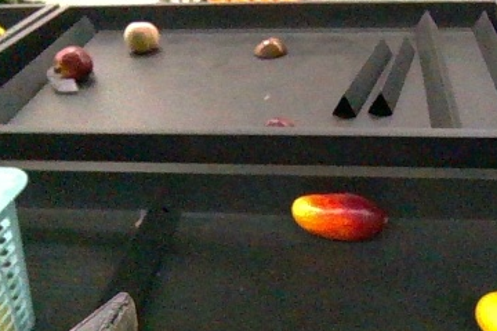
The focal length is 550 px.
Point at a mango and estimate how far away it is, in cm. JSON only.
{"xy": [338, 215], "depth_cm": 75.4}
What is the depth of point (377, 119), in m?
1.052
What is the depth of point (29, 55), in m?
1.447
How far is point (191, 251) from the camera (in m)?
0.764
